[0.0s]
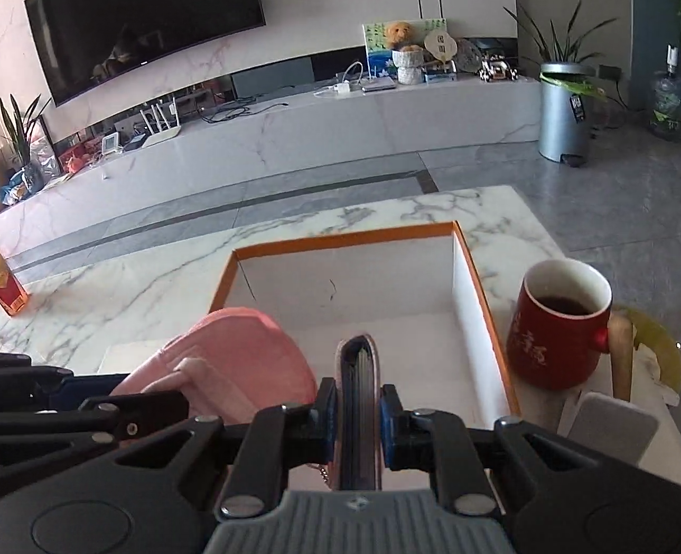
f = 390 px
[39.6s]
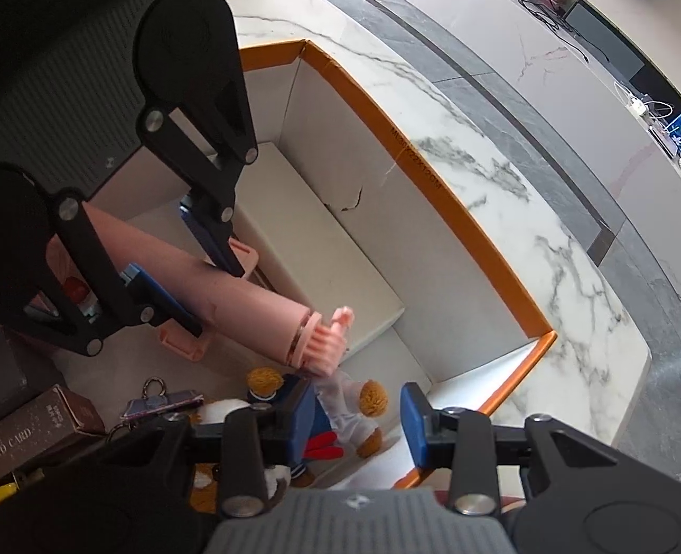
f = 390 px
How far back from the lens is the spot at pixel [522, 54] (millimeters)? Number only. 1213
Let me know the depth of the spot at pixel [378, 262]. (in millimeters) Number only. 226
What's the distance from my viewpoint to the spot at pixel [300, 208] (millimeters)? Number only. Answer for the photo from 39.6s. 237
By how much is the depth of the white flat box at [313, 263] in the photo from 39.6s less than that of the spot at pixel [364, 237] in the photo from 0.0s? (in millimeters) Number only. 130
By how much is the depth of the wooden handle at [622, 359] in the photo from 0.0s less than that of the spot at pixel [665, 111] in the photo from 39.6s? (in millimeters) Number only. 822
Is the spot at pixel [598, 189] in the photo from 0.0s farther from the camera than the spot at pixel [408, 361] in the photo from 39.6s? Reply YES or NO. YES
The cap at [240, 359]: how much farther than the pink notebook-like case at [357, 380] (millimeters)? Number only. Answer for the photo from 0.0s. 53
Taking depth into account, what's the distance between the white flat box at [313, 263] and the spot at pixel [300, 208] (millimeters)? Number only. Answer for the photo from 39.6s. 38
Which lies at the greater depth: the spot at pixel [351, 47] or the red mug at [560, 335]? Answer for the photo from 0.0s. spot at pixel [351, 47]
